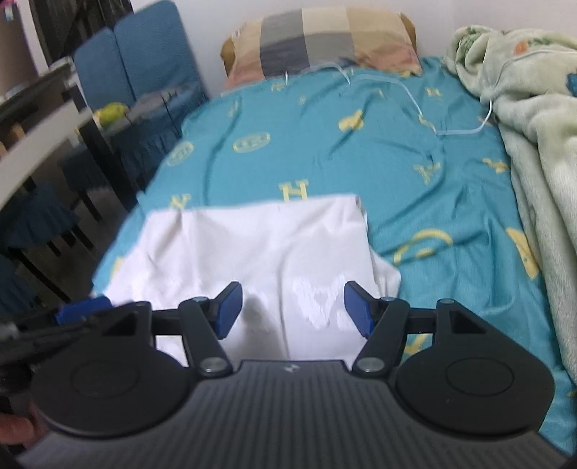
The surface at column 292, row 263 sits 9in from the camera.
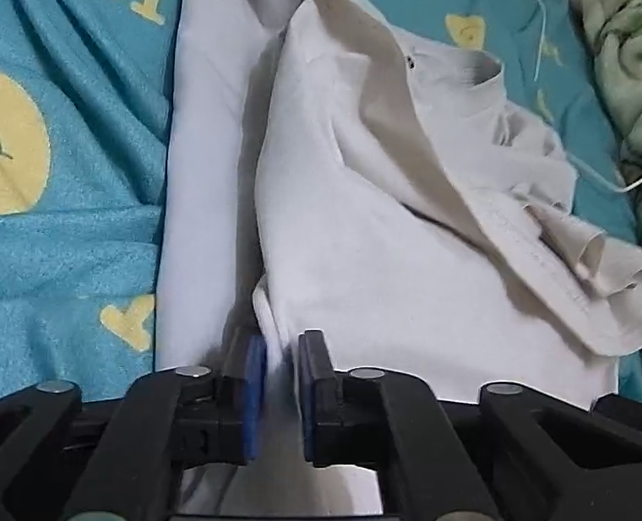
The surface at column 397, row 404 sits 4in from the camera.
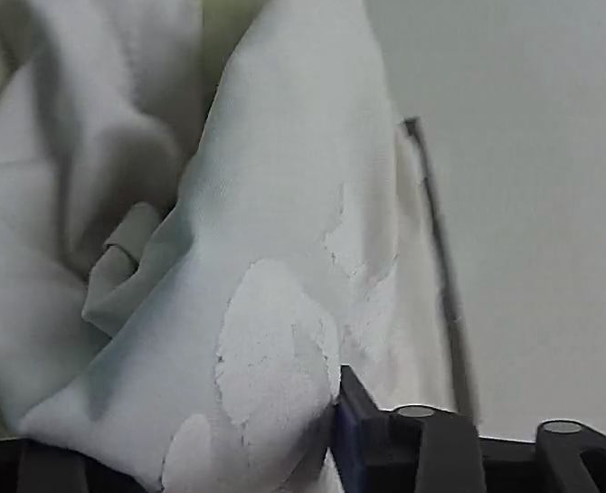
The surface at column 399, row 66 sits 23in from the camera.
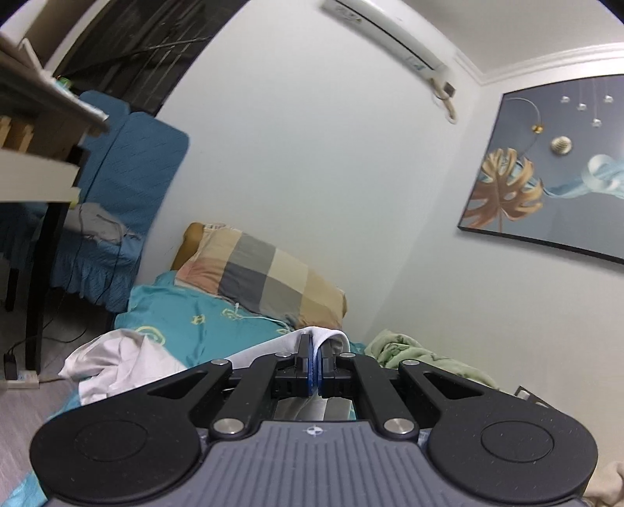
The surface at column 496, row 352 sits 36in from the camera.
